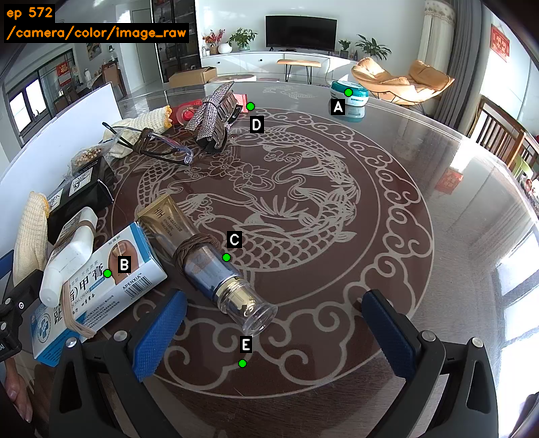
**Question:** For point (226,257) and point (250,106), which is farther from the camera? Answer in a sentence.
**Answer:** When point (226,257) and point (250,106) are compared by camera distance, the farther is point (250,106).

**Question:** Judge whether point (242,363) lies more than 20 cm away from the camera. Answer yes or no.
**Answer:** no

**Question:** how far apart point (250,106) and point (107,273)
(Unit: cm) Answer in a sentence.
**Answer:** The direct distance between point (250,106) and point (107,273) works out to 30.4 cm.

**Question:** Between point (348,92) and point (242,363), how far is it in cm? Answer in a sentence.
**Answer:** The Euclidean distance from point (242,363) to point (348,92) measures 39.4 cm.

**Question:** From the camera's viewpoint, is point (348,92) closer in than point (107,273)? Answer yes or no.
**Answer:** no

